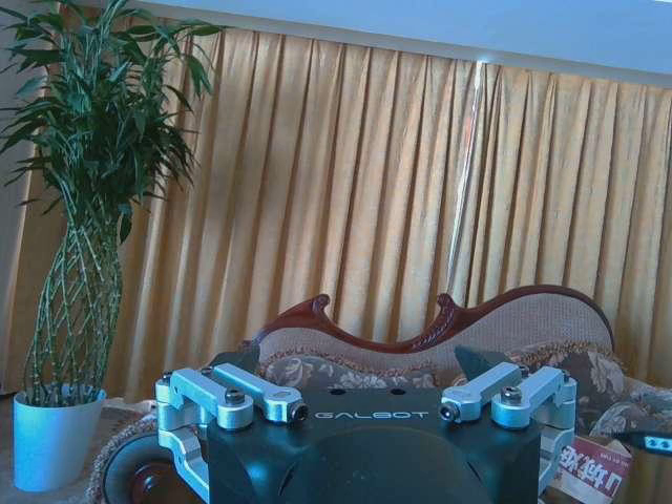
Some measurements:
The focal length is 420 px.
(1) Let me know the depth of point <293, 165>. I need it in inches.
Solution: 96.5in
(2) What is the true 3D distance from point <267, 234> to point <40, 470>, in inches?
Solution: 58.8in
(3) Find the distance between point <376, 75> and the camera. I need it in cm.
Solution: 245.7cm
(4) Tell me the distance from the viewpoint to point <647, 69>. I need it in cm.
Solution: 217.6cm
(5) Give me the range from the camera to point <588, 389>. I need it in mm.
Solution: 1581mm
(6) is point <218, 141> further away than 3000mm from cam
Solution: no
